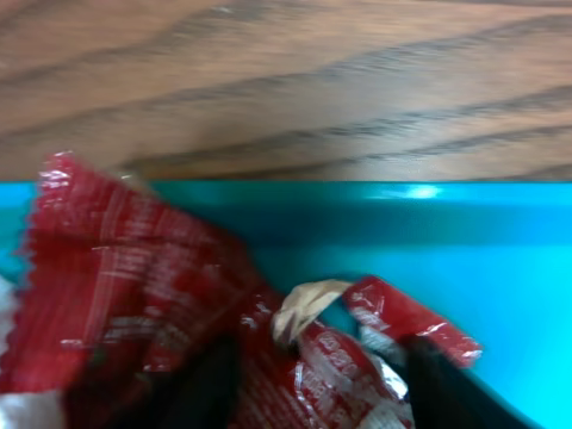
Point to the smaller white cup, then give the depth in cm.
I can't see the smaller white cup here.

